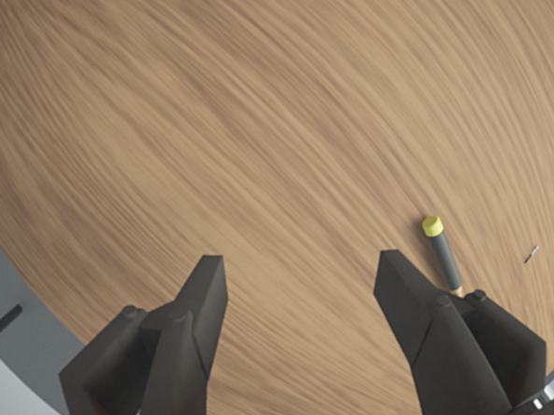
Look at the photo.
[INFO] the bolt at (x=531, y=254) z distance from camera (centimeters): 21
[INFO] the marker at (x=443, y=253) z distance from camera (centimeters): 19
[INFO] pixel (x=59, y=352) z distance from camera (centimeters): 145
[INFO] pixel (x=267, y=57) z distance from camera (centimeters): 17
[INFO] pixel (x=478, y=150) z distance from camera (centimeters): 18
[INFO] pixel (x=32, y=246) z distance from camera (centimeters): 22
